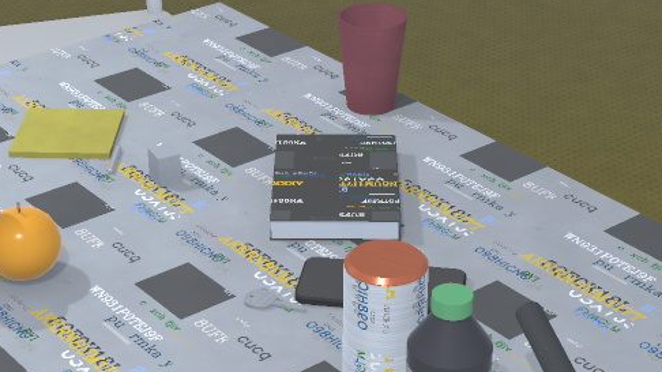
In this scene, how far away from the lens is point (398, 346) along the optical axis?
1.17m

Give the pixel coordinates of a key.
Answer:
(267, 301)

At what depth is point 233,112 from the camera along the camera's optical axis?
1679mm

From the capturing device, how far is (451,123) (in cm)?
165.6

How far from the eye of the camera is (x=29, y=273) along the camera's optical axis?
1.34 metres

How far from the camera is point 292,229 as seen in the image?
1431 mm

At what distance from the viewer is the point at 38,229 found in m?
1.34

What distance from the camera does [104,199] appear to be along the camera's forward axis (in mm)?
1503

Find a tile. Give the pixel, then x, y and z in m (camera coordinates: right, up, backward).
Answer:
(67, 134), at (-0.281, 0.055, -1.615)

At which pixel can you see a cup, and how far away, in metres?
[371, 55], 1.630 metres

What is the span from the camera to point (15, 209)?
1357 mm
